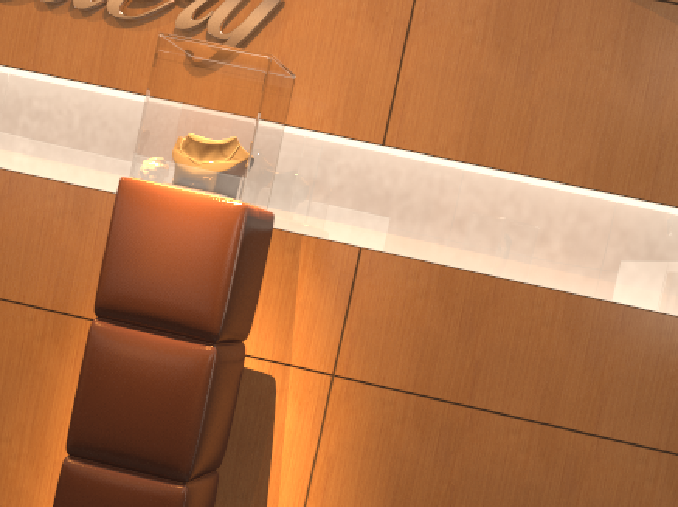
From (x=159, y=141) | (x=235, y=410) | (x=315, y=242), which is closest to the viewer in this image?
(x=159, y=141)

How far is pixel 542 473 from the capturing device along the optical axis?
5.25 m

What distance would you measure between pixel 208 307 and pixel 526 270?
133 cm

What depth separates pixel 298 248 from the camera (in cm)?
545

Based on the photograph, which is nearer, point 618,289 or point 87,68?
point 618,289

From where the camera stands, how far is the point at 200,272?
4.66m

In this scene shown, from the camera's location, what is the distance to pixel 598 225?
5.27 metres

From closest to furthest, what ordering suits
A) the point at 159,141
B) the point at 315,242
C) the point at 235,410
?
the point at 159,141, the point at 235,410, the point at 315,242

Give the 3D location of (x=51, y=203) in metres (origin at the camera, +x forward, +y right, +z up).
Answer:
(5.62, -1.15, 0.19)

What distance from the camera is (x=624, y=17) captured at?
528 centimetres

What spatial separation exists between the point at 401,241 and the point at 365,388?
59cm

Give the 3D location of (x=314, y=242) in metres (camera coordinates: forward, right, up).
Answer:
(5.44, -0.10, 0.04)

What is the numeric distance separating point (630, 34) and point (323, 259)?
1454 millimetres

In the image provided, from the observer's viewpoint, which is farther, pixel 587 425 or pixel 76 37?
pixel 76 37

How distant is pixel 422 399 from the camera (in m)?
5.34

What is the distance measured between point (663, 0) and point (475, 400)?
5.50 feet

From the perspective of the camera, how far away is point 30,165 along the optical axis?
5.65 m

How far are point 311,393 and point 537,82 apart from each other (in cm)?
149

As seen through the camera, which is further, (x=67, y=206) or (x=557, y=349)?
(x=67, y=206)

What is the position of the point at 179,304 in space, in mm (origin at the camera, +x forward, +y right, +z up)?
(4673, -538, -175)

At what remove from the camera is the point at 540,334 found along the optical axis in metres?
5.28

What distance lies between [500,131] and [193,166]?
128 cm

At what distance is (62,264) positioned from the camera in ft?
18.4
